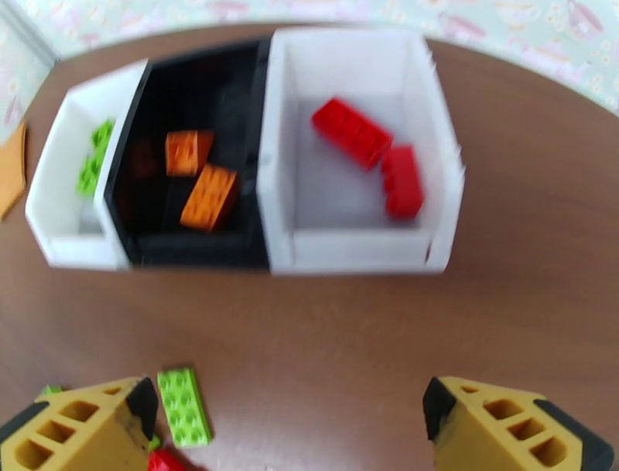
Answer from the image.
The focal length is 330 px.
So how far away from us is the black bin @ (193, 252) in this picture (millimeters)? Answer in JSON. Answer: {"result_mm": 222}
I'd like the distance from the camera to the spot at pixel (524, 151). Use millimeters. Answer in JSON. Answer: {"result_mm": 243}
Please tell me the depth of the spot at pixel (449, 429) as seen from the camera. Use millimeters. Answer in JSON. Answer: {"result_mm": 73}
Give me the range from the camera to the spot at pixel (282, 447). Use millimeters. Answer in JSON. Answer: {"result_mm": 210}
Give me the depth of the spot at pixel (340, 294). Use millimeters. Answer in JSON. Answer: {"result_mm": 237}
What is the true 3D distance from the spot at pixel (524, 151) to the black bin @ (193, 252) (millimeters)? Answer in JSON. Answer: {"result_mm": 310}
What's the straight distance from the spot at pixel (295, 157) over to the spot at pixel (449, 429) (millimeters)? Answer in JSON. Answer: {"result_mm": 229}
What depth does the camera see the spot at pixel (539, 153) at (millimeters)? Answer in JSON. Answer: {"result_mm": 240}
